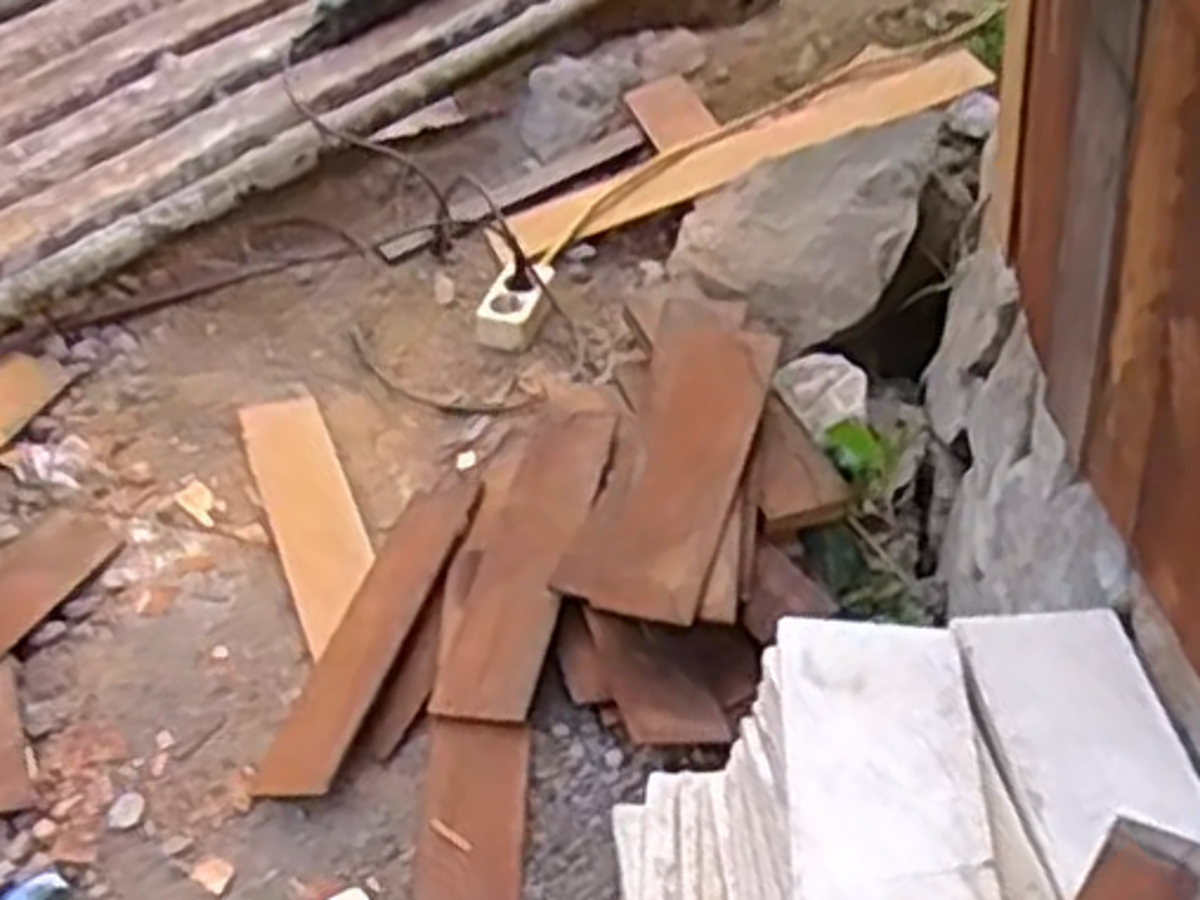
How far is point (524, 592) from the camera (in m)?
1.198
